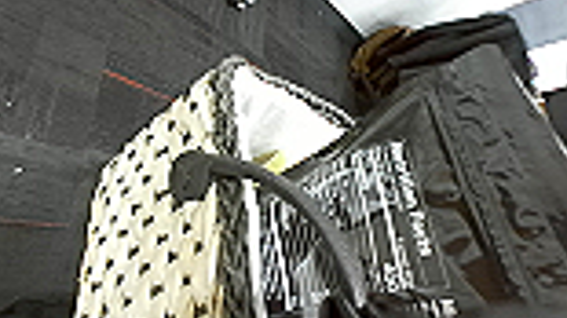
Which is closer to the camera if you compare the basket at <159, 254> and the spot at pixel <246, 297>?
the spot at pixel <246, 297>
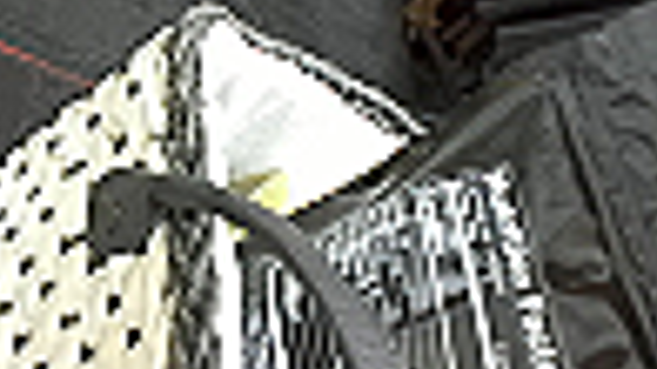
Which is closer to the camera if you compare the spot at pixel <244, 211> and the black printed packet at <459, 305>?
the spot at pixel <244, 211>
